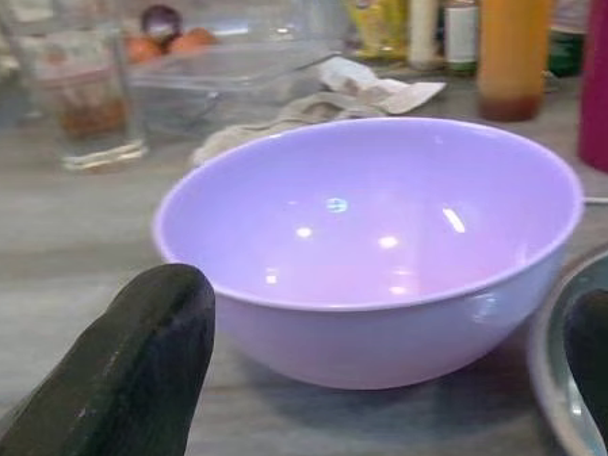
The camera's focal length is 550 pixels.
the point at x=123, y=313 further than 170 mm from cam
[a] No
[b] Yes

a

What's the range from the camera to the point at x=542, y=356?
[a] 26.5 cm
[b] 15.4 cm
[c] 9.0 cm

b

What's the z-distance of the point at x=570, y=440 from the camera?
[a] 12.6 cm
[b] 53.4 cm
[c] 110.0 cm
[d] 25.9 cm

a

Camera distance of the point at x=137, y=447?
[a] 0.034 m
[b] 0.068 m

b

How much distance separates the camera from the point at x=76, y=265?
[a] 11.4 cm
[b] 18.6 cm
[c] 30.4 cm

c

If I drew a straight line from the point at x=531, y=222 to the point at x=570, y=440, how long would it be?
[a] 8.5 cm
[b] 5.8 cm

a

